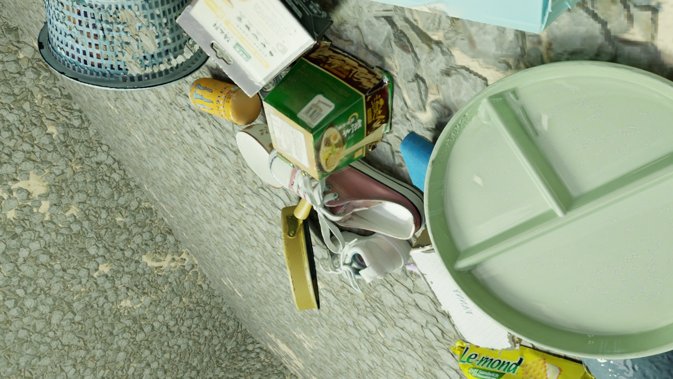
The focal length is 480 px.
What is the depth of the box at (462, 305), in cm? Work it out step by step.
Endpoints: (419, 234), (514, 349)
Physical size ≈ 17.8 cm
Size in the image = √((514 - 419)² + (349 - 234)²) = 149 px
Distance = focal length × physical size / size in the image = 480 × 17.8 / 149 = 57.3 cm
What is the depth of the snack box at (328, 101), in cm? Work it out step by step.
Endpoints: (379, 68), (293, 164)
Physical size ≈ 14.6 cm
Size in the image = √((379 - 293)² + (164 - 68)²) = 129 px
Distance = focal length × physical size / size in the image = 480 × 14.6 / 129 = 54.3 cm
